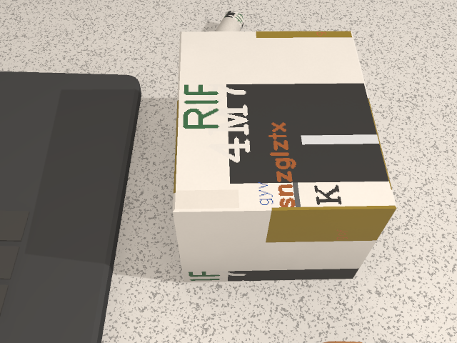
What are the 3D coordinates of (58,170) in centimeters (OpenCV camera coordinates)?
(-8.9, -0.1, 25.3)

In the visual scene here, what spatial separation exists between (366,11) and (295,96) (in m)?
0.182

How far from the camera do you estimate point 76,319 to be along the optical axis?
0.210 m

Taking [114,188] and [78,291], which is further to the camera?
[114,188]

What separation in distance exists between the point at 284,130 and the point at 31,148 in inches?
5.74

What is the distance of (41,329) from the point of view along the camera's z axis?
207mm

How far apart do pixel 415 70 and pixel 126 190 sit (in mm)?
203

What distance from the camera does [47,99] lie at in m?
0.281

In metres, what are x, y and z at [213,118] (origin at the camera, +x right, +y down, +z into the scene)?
(-0.006, -0.022, 0.198)

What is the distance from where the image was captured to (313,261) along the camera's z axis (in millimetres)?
215

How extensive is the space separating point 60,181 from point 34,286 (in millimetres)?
57

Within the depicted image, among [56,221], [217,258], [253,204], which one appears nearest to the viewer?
[253,204]

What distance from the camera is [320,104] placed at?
0.203 metres

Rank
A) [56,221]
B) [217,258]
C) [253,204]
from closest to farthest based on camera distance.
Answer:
[253,204] < [217,258] < [56,221]

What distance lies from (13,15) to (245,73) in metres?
0.215

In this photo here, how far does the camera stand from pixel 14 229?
0.232 m

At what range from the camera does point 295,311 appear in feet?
0.741

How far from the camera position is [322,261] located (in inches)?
8.48

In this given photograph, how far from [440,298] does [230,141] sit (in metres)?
0.130

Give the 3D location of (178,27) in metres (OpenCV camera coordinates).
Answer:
(-0.035, -0.101, 0.336)

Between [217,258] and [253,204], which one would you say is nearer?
[253,204]

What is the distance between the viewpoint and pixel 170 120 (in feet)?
0.948
